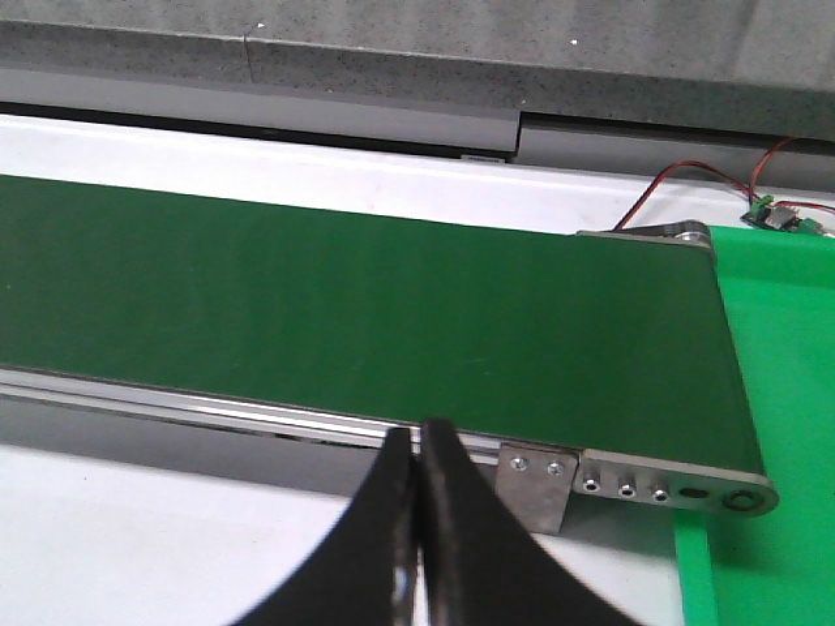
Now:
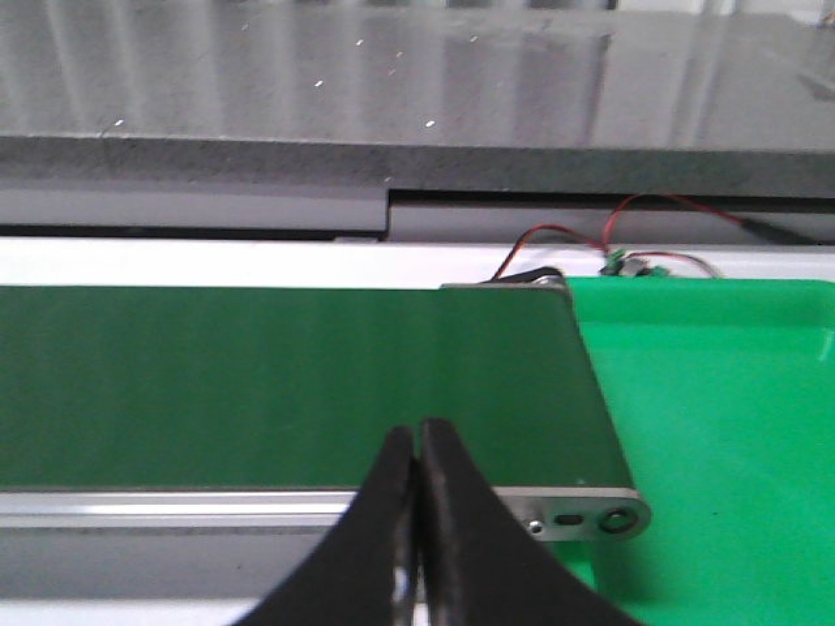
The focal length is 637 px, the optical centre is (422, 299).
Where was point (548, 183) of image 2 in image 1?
[699, 117]
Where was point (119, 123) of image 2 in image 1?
[260, 26]
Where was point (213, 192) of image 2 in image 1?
[346, 102]
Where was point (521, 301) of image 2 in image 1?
[662, 258]
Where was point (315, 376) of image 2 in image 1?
[451, 318]
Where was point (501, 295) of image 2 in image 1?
[642, 249]
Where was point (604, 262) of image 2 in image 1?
[748, 207]
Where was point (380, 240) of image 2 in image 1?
[507, 162]
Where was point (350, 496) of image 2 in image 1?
[484, 442]
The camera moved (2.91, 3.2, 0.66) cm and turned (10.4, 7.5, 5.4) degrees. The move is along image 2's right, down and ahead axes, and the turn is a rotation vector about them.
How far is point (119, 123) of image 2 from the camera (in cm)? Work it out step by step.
Same point in image 1: (260, 26)
Lens distortion: small
Corrected for the turn = (260, 26) rotated by (-10.4, -7.5, -5.4) degrees = (160, 165)
Disparity in y = 165 - 123 = 42 px
Pixels from centre = 165 - 299 = -134 px
Depth = (focal length * move down - pixels from centre * move ahead) / disparity = (637 * 3.2 - (-134) * 0.66) / 42 = (2038.4 - (-88.44)) / 42 = 2126.84 / 42 = 50.6 cm
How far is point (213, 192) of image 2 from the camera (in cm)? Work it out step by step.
Same point in image 1: (346, 102)
Lens distortion: small
Corrected for the turn = (346, 102) rotated by (-10.4, -7.5, -5.4) degrees = (251, 232)
Disparity in y = 232 - 192 = 40 px
Pixels from centre = 232 - 299 = -67 px
Depth = (focal length * move down - pixels from centre * move ahead) / disparity = (637 * 3.2 - (-67) * 0.66) / 40 = (2038.4 - (-44.22)) / 40 = 2082.62 / 40 = 52.1 cm
